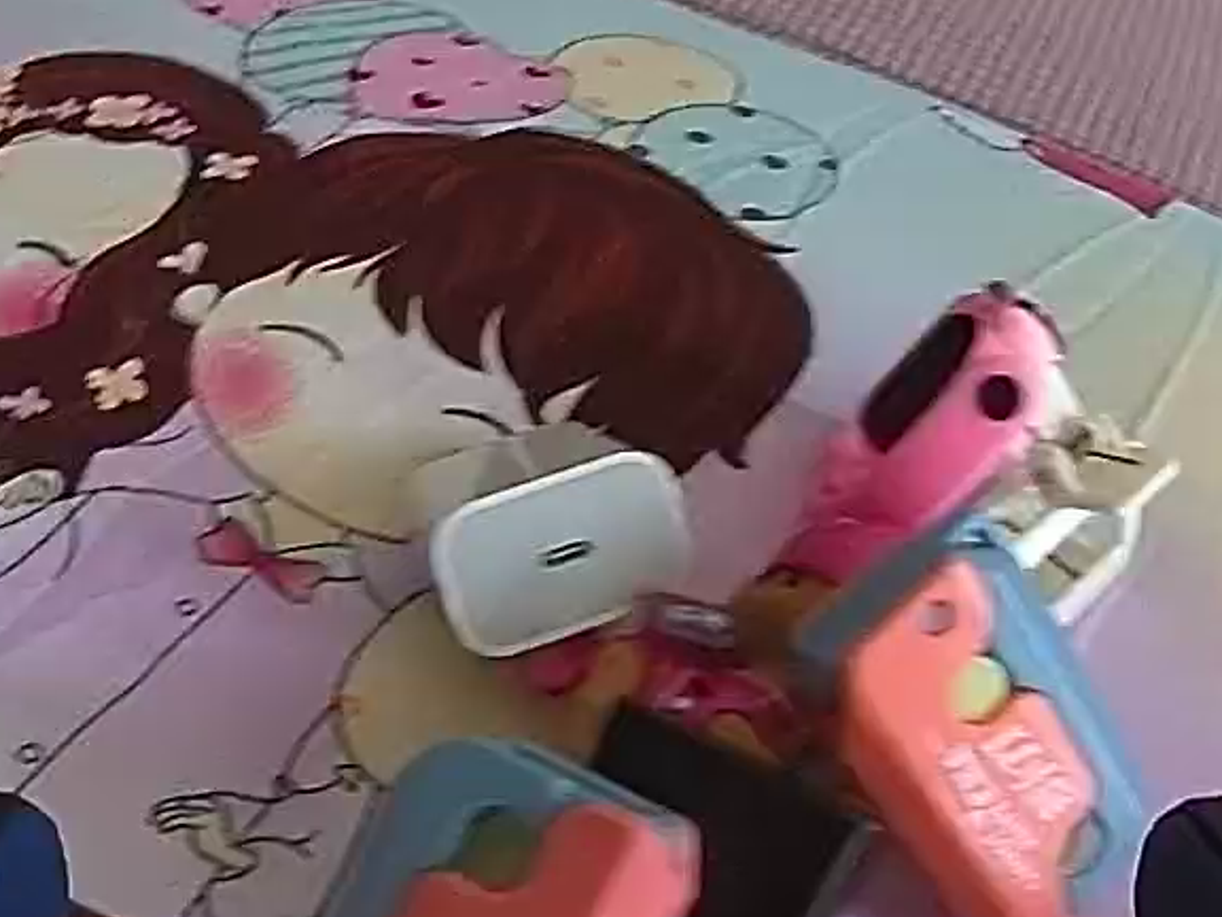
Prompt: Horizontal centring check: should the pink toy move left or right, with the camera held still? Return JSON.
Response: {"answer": "left"}

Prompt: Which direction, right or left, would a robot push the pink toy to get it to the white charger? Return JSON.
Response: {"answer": "left"}

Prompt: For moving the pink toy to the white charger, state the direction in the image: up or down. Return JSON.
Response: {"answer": "down"}

